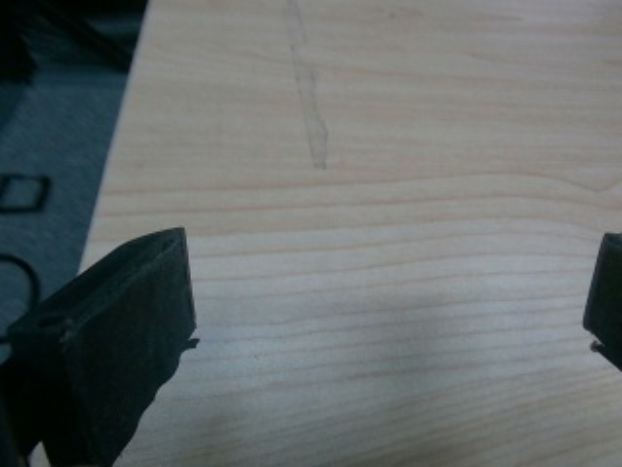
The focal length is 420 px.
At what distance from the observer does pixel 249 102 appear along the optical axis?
0.198m

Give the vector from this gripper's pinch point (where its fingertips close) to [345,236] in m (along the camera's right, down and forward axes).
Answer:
(-0.008, -0.007, 0.040)

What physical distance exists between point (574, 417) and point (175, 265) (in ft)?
0.382

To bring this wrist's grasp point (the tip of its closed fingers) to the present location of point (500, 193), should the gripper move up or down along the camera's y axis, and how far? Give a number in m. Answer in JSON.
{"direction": "up", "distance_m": 0.024}

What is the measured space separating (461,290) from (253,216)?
0.256 feet

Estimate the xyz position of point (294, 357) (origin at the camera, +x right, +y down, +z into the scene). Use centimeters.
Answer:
(-0.4, 3.6, 12.4)

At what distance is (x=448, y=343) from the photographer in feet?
0.419

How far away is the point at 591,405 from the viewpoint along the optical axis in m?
0.117

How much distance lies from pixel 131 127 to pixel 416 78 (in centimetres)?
14.2

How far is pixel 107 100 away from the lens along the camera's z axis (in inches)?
42.02

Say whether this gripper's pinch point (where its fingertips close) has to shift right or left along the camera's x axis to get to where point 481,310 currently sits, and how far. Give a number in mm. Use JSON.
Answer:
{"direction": "right", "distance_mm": 36}

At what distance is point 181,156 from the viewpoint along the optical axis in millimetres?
174

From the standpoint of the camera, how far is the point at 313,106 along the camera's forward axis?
7.85 inches

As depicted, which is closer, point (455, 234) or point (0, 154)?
point (455, 234)

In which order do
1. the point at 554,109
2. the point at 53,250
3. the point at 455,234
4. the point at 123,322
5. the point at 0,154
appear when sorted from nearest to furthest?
the point at 123,322
the point at 455,234
the point at 554,109
the point at 53,250
the point at 0,154

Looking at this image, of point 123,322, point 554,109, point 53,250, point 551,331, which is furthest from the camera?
point 53,250

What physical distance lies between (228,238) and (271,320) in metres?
0.035

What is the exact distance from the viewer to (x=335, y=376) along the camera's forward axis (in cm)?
12.1

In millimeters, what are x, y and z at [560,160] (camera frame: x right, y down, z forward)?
(116, -34, 185)

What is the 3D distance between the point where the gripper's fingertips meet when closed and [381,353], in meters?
0.031

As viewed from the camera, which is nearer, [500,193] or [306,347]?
[306,347]

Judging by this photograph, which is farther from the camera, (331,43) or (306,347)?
(331,43)

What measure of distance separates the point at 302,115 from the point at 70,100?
106.6 centimetres

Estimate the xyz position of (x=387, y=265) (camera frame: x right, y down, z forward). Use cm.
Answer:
(2.7, 1.1, 14.5)

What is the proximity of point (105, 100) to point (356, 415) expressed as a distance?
1.141 metres

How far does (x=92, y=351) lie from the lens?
2.49 inches

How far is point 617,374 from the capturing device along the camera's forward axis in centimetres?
12.3
